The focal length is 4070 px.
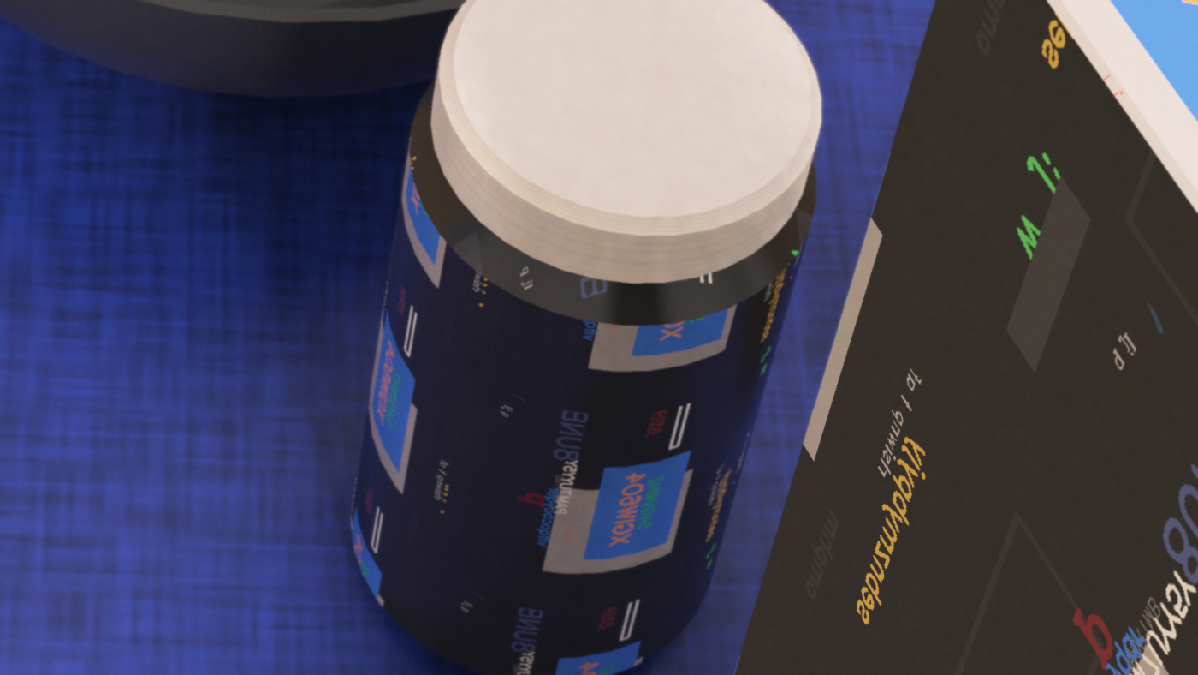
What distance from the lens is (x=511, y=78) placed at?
61.1cm

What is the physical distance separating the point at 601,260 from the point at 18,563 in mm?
143

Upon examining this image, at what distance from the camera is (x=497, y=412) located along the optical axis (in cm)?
63.2

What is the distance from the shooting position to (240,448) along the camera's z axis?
0.714m

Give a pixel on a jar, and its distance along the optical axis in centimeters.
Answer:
(581, 323), 61.0 centimeters

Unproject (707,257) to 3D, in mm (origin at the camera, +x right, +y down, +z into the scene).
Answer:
(16, -12, 606)

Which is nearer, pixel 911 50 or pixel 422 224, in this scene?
pixel 422 224

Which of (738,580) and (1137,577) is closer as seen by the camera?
(1137,577)

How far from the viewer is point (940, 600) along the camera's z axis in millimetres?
452

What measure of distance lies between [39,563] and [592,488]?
0.108m

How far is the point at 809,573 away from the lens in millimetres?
482

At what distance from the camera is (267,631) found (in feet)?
2.267

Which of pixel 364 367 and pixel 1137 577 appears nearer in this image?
pixel 1137 577

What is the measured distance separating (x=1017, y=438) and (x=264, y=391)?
0.315 metres

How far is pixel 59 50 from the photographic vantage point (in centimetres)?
76.6

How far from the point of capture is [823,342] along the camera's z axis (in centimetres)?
74.8

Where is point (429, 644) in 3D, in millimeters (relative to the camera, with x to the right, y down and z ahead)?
(-28, 52, 685)

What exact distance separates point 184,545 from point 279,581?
0.018m
